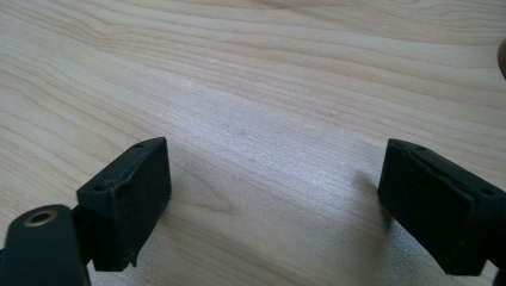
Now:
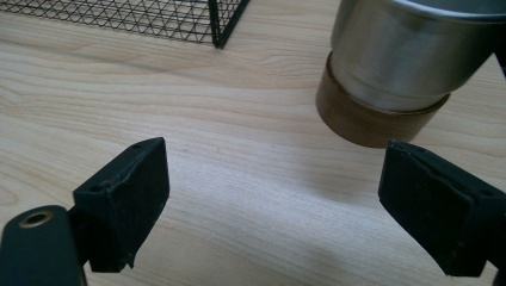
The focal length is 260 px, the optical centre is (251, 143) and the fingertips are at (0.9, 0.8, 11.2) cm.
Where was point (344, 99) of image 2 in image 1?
out of view
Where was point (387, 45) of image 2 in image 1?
out of view
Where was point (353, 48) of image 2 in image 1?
out of view
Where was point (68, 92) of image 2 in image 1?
[166, 25]
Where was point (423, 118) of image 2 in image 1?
out of view
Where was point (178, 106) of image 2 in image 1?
[311, 55]
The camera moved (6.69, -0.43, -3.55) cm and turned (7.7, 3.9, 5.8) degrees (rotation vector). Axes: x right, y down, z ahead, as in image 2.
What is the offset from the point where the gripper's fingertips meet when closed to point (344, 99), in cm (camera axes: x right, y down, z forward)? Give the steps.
Match in image 1: out of view, so can't triangulate
Estimated depth ≈ 14.2 cm
Right of the camera = (x − centre x) × depth / focal length = (344 − 251) × 14.2 / 260 = 5.1 cm
Down from the camera = (y − centre y) × depth / focal length = (99 − 143) × 14.2 / 260 = -2.4 cm
Offset = (right, down, depth) − fingertips = (5.1, -2.4, 14.2) − (0.9, 0.8, 11.2) = (4.2, -3.2, 3.0) cm
Between the fingers? no
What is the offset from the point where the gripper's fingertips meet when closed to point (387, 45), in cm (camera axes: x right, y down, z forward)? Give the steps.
Match in image 1: out of view, so can't triangulate
Estimated depth ≈ 10.6 cm
Right of the camera = (x − centre x) × depth / focal length = (387 − 251) × 10.6 / 260 = 5.5 cm
Down from the camera = (y − centre y) × depth / focal length = (45 − 143) × 10.6 / 260 = -4.0 cm
Offset = (right, down, depth) − fingertips = (5.5, -4.0, 10.6) − (0.9, 0.8, 11.2) = (4.6, -4.8, -0.6) cm
Between the fingers? no
